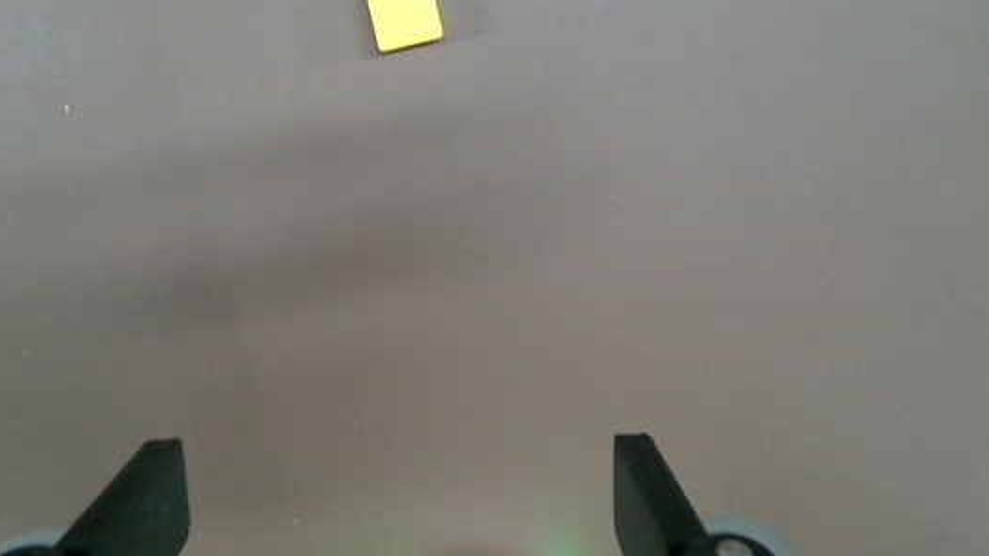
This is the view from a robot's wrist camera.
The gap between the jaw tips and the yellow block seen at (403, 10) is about 43.5 centimetres.
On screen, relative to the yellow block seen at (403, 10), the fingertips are lower.
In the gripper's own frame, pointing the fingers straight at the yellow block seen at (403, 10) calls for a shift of 2.0 centimetres to the left and 14.5 centimetres up.
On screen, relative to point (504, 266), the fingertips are lower.
